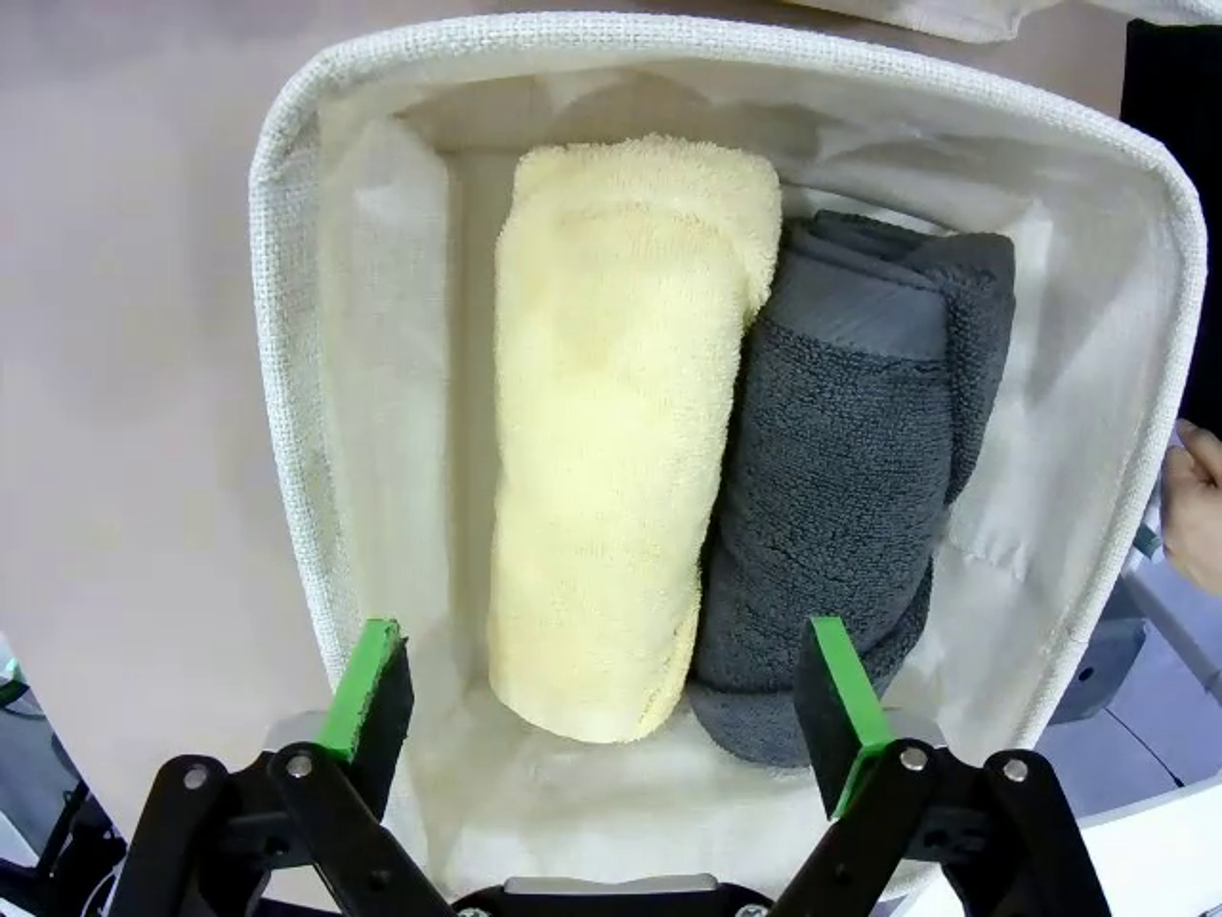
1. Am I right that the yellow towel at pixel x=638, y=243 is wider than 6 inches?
no
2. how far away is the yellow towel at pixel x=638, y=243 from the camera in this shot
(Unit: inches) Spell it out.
seven inches
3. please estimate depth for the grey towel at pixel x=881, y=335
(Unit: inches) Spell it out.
seven inches
